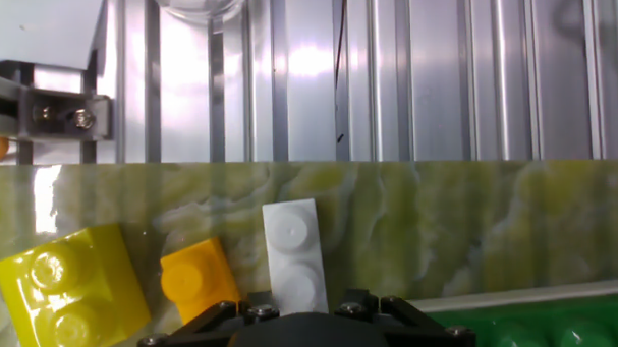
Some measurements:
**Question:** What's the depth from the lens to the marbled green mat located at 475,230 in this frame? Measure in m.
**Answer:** 0.284 meters

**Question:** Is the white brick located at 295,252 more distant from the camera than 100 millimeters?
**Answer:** yes

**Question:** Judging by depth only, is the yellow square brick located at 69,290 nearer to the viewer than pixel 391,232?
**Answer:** yes

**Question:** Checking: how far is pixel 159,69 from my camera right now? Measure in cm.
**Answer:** 29.1 centimeters

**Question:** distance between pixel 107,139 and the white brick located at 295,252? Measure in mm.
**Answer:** 139 millimeters

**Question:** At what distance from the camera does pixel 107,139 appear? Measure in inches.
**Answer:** 11.4 inches

